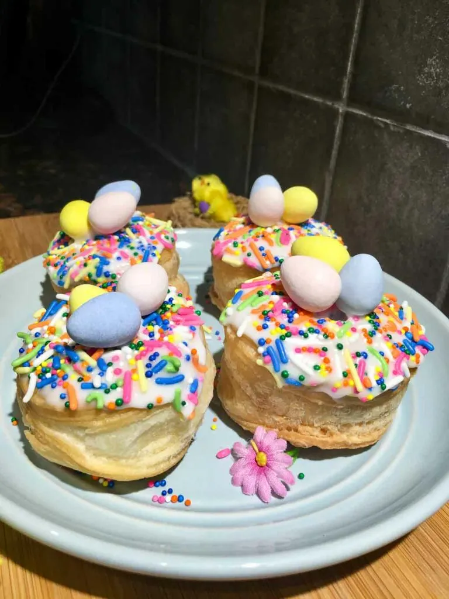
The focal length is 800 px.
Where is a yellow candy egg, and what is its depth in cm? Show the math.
Position in the image: (322, 250)
Endpoints: (294, 242), (349, 257)
Size in the image = √((349 - 294)² + (257 - 242)²) = 57 px
Real size ≈ 2.1 cm
Distance from the camera = focal length × real size / size in the image = 800 × 2.1 / 57 = 29.5 cm
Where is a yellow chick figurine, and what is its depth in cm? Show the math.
Position in the image: (213, 198)
Endpoints: (196, 176), (229, 220)
Size in the image = √((229 - 196)² + (220 - 176)²) = 55 px
Real size ≈ 3.0 cm
Distance from the camera = focal length × real size / size in the image = 800 × 3.0 / 55 = 43.6 cm
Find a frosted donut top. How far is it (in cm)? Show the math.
Position in the image: (328, 342)
Endpoints: (220, 317), (420, 362)
Size in the image = √((420 - 220)² + (362 - 317)²) = 205 px
Real size ≈ 7.0 cm
Distance from the camera = focal length × real size / size in the image = 800 × 7.0 / 205 = 27.3 cm
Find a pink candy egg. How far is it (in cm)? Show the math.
Position in the image: (310, 282)
Endpoints: (282, 262), (335, 300)
Size in the image = √((335 - 282)² + (300 - 262)²) = 65 px
Real size ≈ 2.2 cm
Distance from the camera = focal length × real size / size in the image = 800 × 2.2 / 65 = 27.1 cm
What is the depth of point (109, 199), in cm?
32.5
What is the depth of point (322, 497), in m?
0.264
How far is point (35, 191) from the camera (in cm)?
56.6
